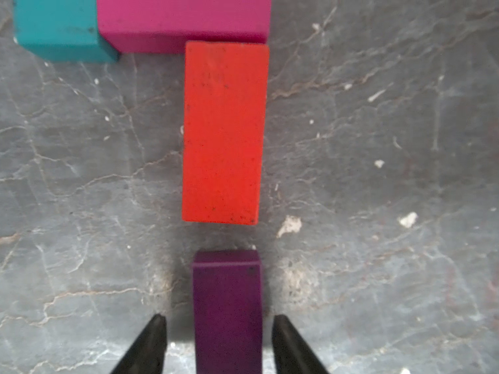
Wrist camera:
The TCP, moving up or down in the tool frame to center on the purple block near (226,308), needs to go 1.2 centimeters up.
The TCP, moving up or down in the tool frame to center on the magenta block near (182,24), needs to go 10.4 centimeters up.
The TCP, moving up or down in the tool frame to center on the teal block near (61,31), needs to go 10.2 centimeters up.
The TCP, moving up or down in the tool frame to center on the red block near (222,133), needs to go 7.1 centimeters up.
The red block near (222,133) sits 8.0 centimeters from the camera.
